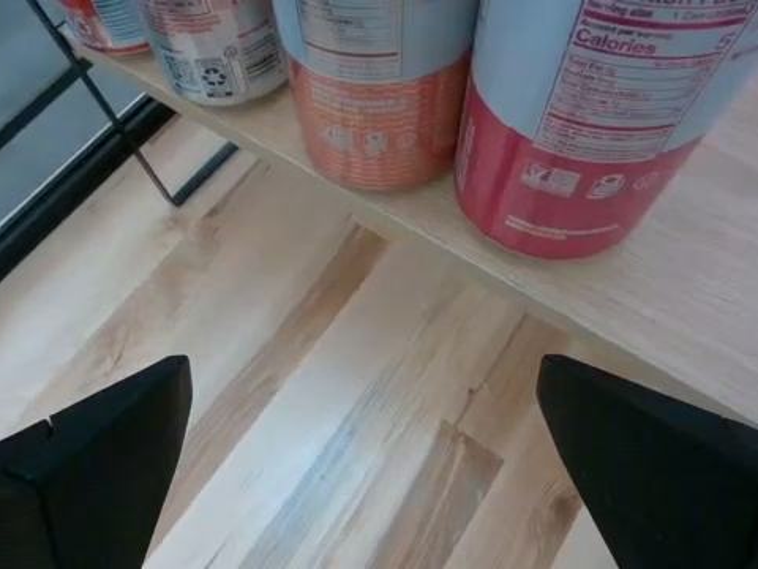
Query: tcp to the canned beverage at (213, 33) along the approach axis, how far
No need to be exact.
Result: 11 cm
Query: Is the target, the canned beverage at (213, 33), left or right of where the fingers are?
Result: Left
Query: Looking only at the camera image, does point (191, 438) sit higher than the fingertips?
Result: No
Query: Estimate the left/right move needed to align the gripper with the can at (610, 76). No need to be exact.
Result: Right 5 cm
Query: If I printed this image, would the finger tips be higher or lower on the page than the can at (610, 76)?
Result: Lower
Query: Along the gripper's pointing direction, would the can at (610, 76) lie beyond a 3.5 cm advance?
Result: No
